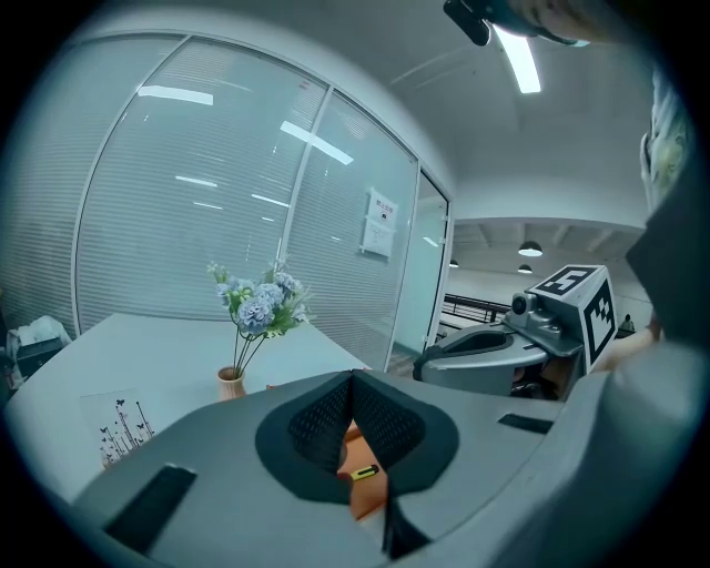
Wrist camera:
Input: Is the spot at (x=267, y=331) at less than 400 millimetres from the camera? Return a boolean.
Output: true
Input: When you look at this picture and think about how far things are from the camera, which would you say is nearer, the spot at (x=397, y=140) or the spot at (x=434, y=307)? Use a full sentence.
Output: Between the spot at (x=397, y=140) and the spot at (x=434, y=307), the lens is nearest to the spot at (x=397, y=140).
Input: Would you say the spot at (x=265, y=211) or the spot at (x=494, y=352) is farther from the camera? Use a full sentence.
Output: Between the spot at (x=265, y=211) and the spot at (x=494, y=352), the greater distance from the camera belongs to the spot at (x=265, y=211).
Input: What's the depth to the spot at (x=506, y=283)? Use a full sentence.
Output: By my estimate, the spot at (x=506, y=283) is 2913 millimetres from the camera.
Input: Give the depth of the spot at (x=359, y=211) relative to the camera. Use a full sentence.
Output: The spot at (x=359, y=211) appears at a camera distance of 1151 millimetres.
